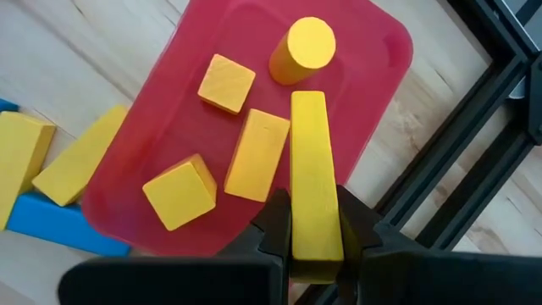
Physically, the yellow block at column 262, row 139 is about 2.3in in length.
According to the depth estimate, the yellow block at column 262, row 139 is 7.3in from the camera.
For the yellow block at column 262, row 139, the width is 1.2in.
